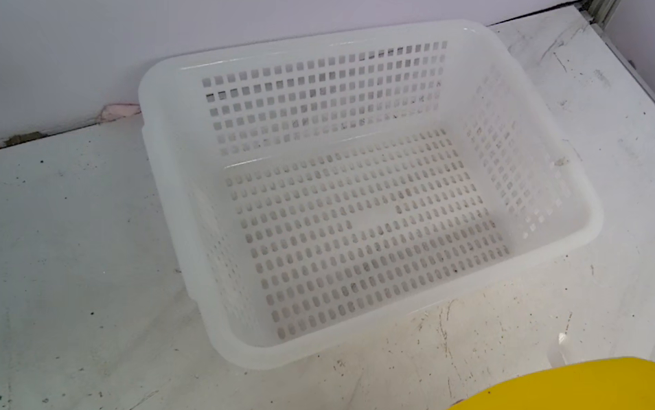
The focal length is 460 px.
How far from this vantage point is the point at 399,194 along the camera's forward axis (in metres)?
0.511

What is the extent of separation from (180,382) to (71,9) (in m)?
0.298

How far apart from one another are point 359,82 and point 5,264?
349 mm

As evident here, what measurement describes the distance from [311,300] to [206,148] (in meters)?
0.167

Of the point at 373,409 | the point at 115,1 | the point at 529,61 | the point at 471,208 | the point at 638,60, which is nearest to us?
the point at 373,409

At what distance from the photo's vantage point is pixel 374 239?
48.1 cm

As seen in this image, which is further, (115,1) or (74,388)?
(115,1)

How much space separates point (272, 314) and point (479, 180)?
269 millimetres

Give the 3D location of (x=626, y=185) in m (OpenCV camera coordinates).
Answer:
(0.383, -0.027, 0.539)

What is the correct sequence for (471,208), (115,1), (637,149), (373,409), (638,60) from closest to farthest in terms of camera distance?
(373,409), (115,1), (471,208), (637,149), (638,60)

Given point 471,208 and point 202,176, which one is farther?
point 471,208

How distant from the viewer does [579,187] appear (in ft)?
1.304

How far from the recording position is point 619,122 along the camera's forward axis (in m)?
0.595

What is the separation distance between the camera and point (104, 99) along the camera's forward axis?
0.528m

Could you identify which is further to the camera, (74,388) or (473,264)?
(473,264)

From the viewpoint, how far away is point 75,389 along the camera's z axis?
0.405 meters

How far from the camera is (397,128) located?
1.809 feet

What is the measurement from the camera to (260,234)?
47.7cm

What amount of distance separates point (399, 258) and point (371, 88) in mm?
173

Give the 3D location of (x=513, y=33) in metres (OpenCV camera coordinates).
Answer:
(0.272, -0.233, 0.670)

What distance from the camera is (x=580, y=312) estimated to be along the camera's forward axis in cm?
44.6

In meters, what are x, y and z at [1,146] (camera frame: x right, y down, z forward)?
(-0.295, -0.045, 0.525)

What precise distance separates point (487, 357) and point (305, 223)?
22.1cm
